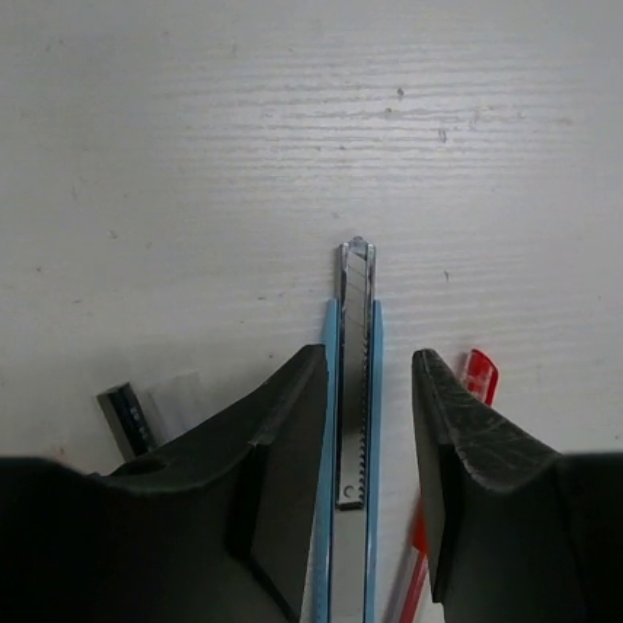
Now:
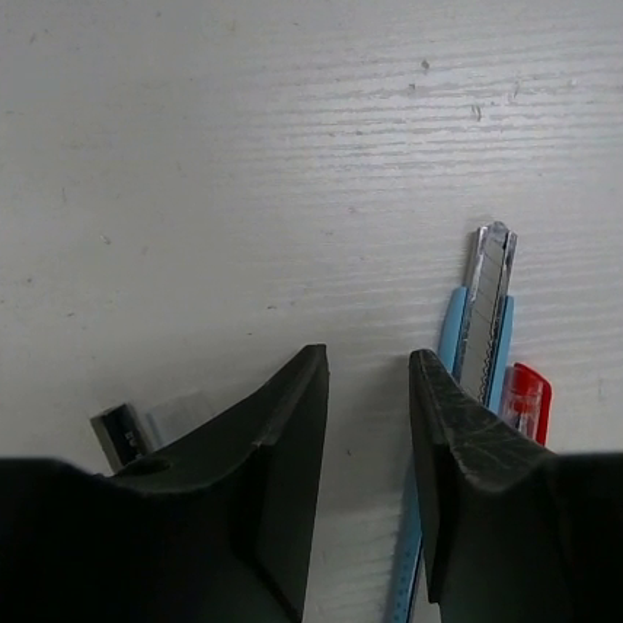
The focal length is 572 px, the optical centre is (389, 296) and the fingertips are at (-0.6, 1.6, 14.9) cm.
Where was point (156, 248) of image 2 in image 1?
[159, 243]
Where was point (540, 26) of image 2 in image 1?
[497, 65]
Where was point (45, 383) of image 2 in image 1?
[52, 364]
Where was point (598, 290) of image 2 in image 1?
[539, 289]
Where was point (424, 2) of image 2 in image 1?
[400, 38]
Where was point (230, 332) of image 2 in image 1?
[225, 320]
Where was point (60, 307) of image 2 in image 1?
[67, 295]
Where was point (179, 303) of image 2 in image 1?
[179, 293]
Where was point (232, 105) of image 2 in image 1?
[231, 119]
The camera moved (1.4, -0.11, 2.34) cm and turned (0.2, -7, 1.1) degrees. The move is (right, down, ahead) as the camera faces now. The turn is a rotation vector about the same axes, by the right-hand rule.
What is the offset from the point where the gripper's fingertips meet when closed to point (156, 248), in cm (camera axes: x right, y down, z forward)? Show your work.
Match in image 1: (159, 243)
Lens distortion: small
Without the rotation = (159, 243) rotated by (-0.2, 7, -1.1) degrees = (236, 251)
Parallax in x = 236 - 156 = 80 px
Pixels from centre = 236 - 389 = -153 px
Depth = (focal length × move right - pixels from centre × move ahead) / parallax = (572 × 1.4 - (-153) × 2.34) / 80 = (800.8 - (-358.02)) / 80 = 1158.82 / 80 = 14.5 cm
Right of the camera = (x - centre x) × depth / focal length = (156 - 389) × 14.5 / 572 = -5.9 cm
Down from the camera = (y - centre y) × depth / focal length = (248 - 296) × 14.5 / 572 = -1.2 cm
From the fingertips = (right, down, depth) - fingertips = (-5.9, -1.2, 14.5) - (-0.6, 1.6, 14.9) = (-5.3, -2.8, -0.4) cm
Between the fingers? no
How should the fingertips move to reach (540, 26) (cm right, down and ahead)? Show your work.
Match in image 1: (497, 65)
Lens distortion: small
Without the rotation = (497, 65) rotated by (-0.2, 7, -1.1) degrees = (567, 57)
Parallax in y = 57 - 26 = 31 px
Pixels from centre = 57 - 296 = -239 px
Depth = (focal length × move down - pixels from centre × move ahead) / parallax = (572 × (-0.11) - (-239) × 2.34) / 31 = (-62.92 - (-559.26)) / 31 = 496.34 / 31 = 16.0 cm
Right of the camera = (x - centre x) × depth / focal length = (540 - 389) × 16.0 / 572 = 4.2 cm
Down from the camera = (y - centre y) × depth / focal length = (26 - 296) × 16.0 / 572 = -7.6 cm
From the fingertips = (right, down, depth) - fingertips = (4.2, -7.6, 16.0) - (-0.6, 1.6, 14.9) = (4.8, -9.2, 1.1) cm
Between the fingers? no
